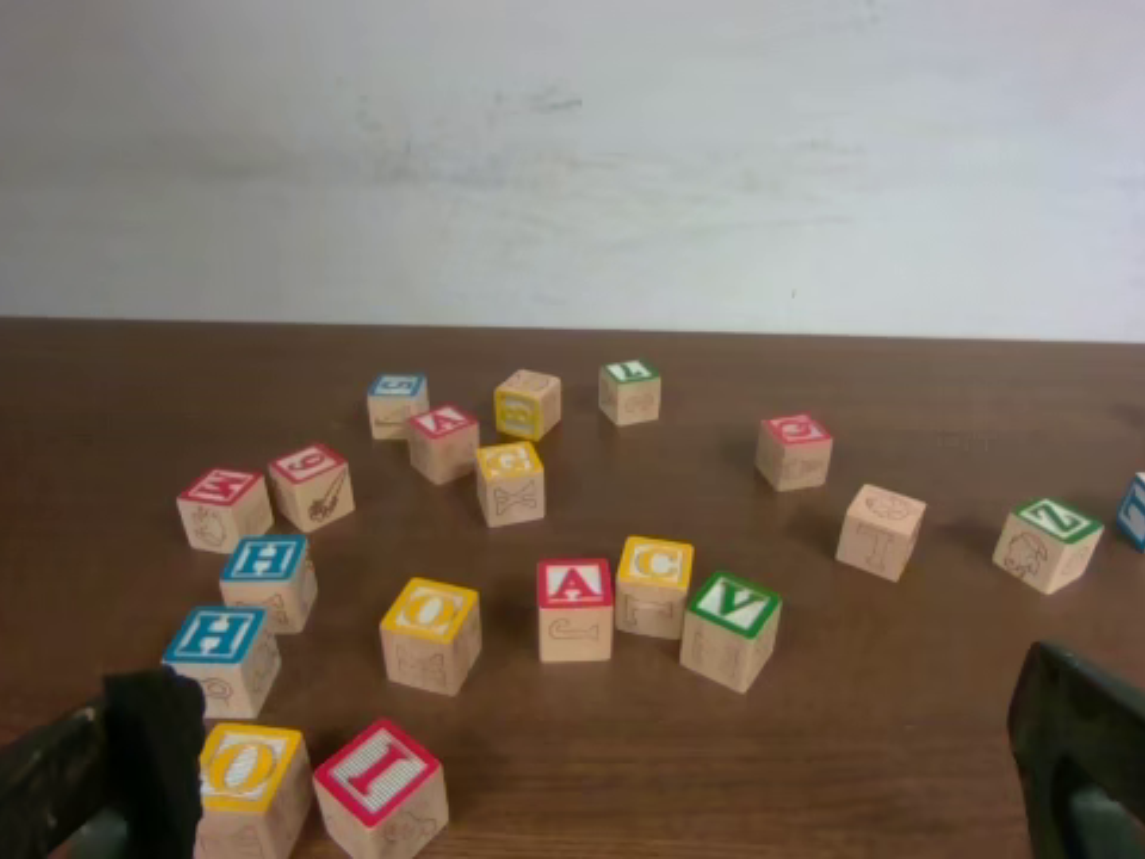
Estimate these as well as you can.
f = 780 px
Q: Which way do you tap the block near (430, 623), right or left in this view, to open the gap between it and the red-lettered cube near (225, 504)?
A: right
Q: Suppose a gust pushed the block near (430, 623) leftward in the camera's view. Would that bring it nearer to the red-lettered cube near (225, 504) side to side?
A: yes
